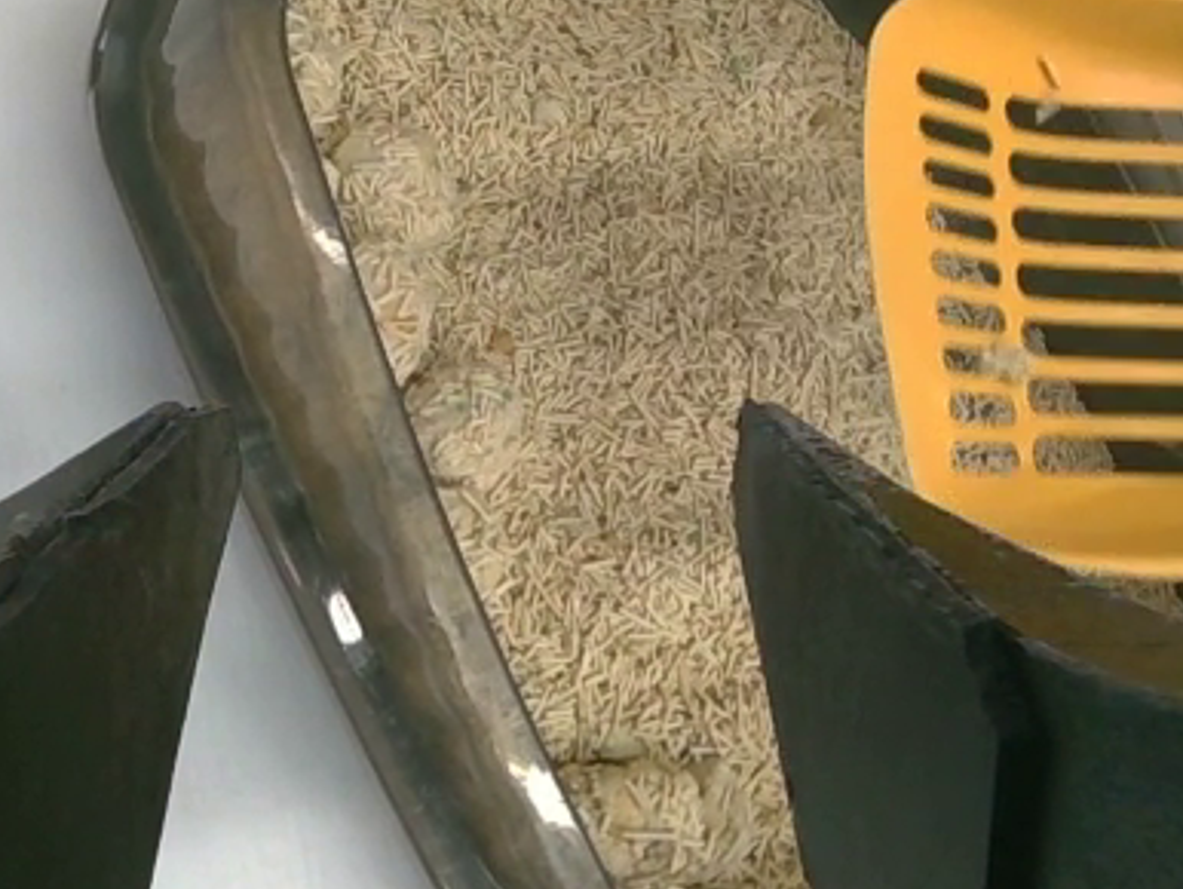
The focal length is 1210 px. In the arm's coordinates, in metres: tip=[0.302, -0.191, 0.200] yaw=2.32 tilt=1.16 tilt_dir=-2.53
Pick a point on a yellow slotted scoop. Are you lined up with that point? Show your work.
Yellow slotted scoop: pixel (1163, 200)
Going straight down, the gripper lands at: (321, 495)
Gap right in the picture ≈ 0.147 m
Gap up in the picture ≈ 0.054 m
Picture right, in the arm's axes = (cos(yaw), sin(yaw)) = (cos(2.32), sin(2.32)) = (-0.681, 0.732)
Picture up, in the arm's axes = (-sin(yaw), cos(yaw)) = (-0.732, -0.681)
Move = gap right · picture right + gap up · picture up = 0.147 · (-0.681, 0.732) + 0.054 · (-0.732, -0.681) = (-0.140, 0.071) m
New position = tip + move = (0.302, -0.191) + (-0.140, 0.071) = (0.162, -0.120) m
Distance to move = √((-0.140)² + 0.071²) = 0.157 m
Lined up (within 0.02 m)? 0.157 ≥ 0.02, so no
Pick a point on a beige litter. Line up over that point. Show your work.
Beige litter: pixel (583, 114)
Going straight down, the gripper lands at: (321, 495)
Gap right in the picture ≈ 0.081 m
Gap up in the picture ≈ 0.116 m
Picture right, in the arm's axes = (cos(yaw), sin(yaw)) = (cos(2.32), sin(2.32)) = (-0.681, 0.732)
Picture up, in the arm's axes = (-sin(yaw), cos(yaw)) = (-0.732, -0.681)
Move = gap right · picture right + gap up · picture up = 0.081 · (-0.681, 0.732) + 0.116 · (-0.732, -0.681) = (-0.140, -0.020) m
New position = tip + move = (0.302, -0.191) + (-0.140, -0.020) = (0.162, -0.211) m
Distance to move = √((-0.140)² + (-0.020)²) = 0.141 m
Lined up before the move (within 0.02 m)? 0.141 ≥ 0.02, so no
